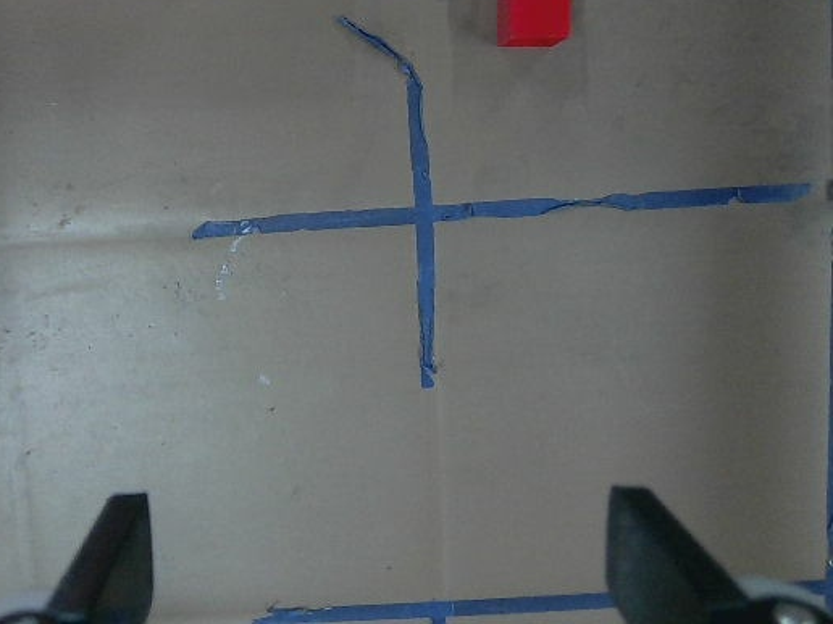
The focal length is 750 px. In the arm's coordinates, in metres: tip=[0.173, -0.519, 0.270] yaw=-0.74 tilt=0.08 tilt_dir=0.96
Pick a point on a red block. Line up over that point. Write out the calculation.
Red block: pixel (533, 10)
Going straight down, the gripper lands at: (347, 320)
Offset right in the picture ≈ 0.097 m
Offset up in the picture ≈ 0.165 m
Picture right, in the arm's axes = (cos(yaw), sin(yaw)) = (cos(-0.74), sin(-0.74)) = (0.738, -0.674)
Picture up, in the arm's axes = (-sin(yaw), cos(yaw)) = (0.674, 0.738)
Move = offset right · picture right + offset up · picture up = 0.097 · (0.738, -0.674) + 0.165 · (0.674, 0.738) = (0.183, 0.056) m
New position = tip + move = (0.173, -0.519) + (0.183, 0.056) = (0.356, -0.463) m
Distance to move = √(0.183² + 0.056²) = 0.191 m
Already lined up (within 0.02 m)? 0.191 ≥ 0.02, so no
